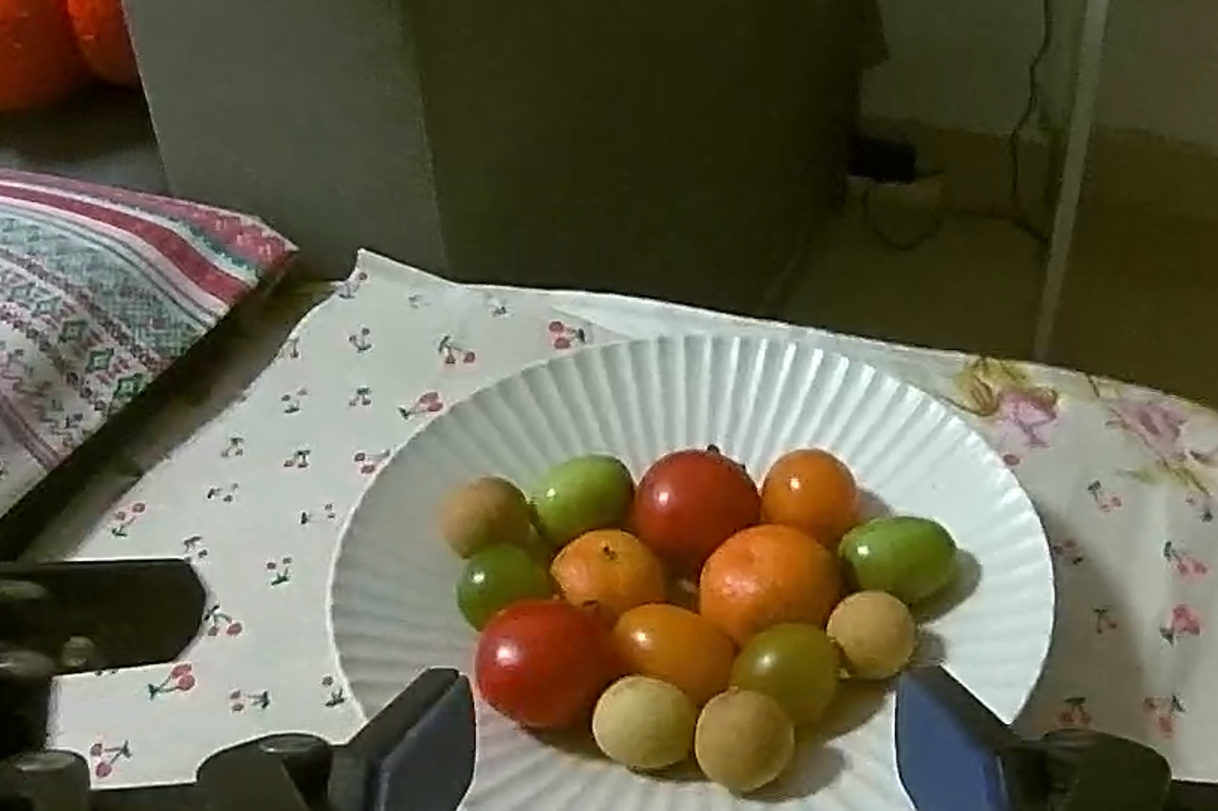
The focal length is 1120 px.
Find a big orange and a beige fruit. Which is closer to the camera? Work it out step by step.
Big orange: at (771, 573), depth ~ 31.3 cm
Beige fruit: at (747, 735), depth ~ 27.2 cm
Compare the depths: 27.2 < 31.3
Answer: beige fruit
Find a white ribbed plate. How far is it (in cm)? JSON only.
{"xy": [754, 397], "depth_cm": 38.9}
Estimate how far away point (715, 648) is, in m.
0.304
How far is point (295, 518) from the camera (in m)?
0.398
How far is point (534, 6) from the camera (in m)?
0.490
